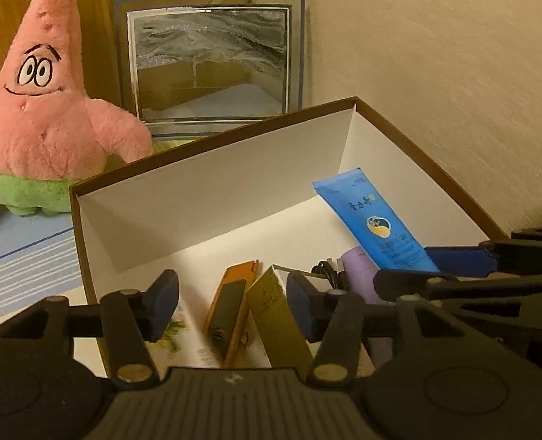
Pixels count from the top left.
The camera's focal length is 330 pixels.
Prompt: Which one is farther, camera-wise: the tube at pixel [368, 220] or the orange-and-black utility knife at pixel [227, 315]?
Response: orange-and-black utility knife

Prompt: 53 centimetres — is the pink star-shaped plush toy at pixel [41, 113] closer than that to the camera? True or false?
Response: true

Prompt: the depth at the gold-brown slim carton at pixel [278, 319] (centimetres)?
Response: 20.7

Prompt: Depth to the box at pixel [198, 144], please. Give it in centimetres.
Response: 22.7

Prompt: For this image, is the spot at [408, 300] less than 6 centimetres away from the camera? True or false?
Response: false

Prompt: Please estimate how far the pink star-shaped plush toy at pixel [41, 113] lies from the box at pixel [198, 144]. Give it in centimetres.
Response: 15.5

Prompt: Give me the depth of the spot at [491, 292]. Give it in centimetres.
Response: 11.3

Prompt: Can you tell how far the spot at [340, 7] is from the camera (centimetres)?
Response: 30.4

